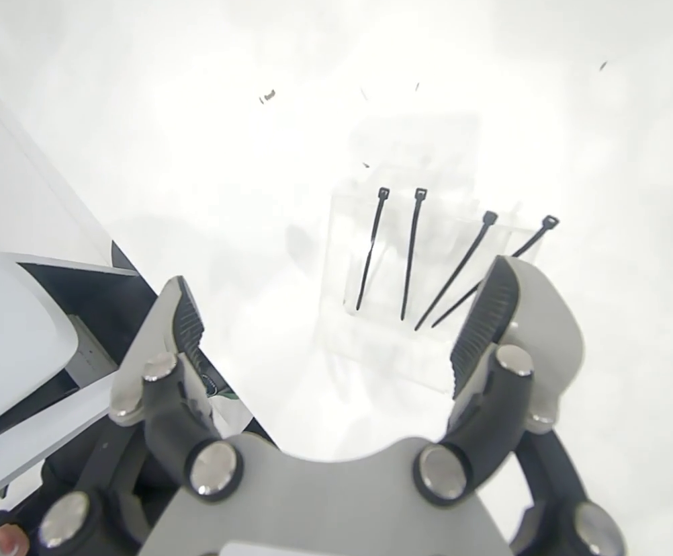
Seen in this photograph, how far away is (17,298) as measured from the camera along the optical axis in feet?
0.921

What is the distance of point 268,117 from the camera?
181 mm

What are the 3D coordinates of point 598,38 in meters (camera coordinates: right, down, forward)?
(0.109, -0.101, 0.120)

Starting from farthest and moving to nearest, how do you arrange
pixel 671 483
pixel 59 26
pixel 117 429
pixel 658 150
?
pixel 59 26, pixel 671 483, pixel 658 150, pixel 117 429

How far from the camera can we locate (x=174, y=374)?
84 mm

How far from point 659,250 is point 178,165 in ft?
0.946

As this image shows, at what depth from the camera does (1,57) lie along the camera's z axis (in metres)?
0.243

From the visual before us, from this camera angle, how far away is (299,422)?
267 mm

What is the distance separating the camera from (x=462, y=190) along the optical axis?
158 mm

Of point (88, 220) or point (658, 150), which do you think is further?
point (88, 220)

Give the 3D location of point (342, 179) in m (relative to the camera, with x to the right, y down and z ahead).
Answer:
(0.004, -0.060, 0.179)

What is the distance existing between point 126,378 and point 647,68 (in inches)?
8.71

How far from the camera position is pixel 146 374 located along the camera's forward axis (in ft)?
0.274

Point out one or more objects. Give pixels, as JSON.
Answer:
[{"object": "clear holder", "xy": [373, 342]}, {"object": "zip ties", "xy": [413, 253]}]

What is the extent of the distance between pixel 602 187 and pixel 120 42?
309mm

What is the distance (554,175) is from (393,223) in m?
0.081

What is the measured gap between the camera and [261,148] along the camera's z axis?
0.190 metres

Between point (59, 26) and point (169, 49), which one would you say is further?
point (59, 26)
